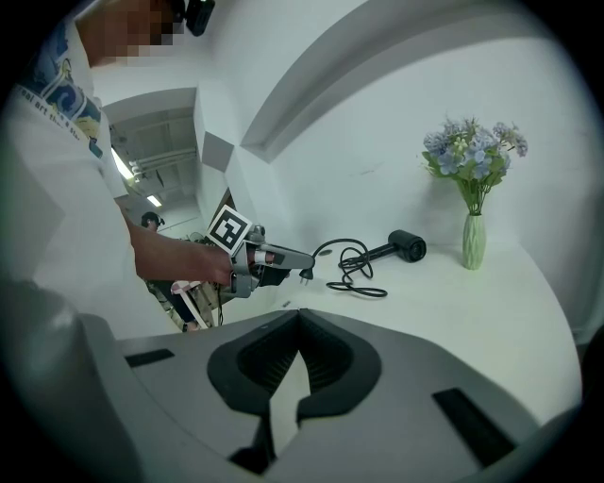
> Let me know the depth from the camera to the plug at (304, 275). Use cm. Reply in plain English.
The camera is separated from the plug at (304, 275) by 28.1 centimetres.
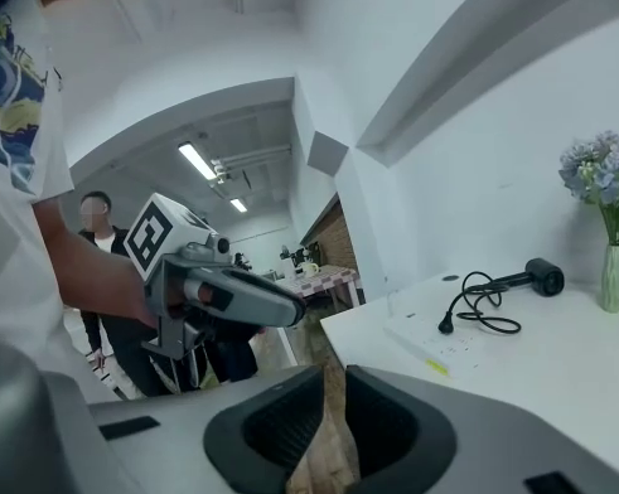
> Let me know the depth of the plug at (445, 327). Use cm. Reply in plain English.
The camera is separated from the plug at (445, 327) by 26.9 centimetres.
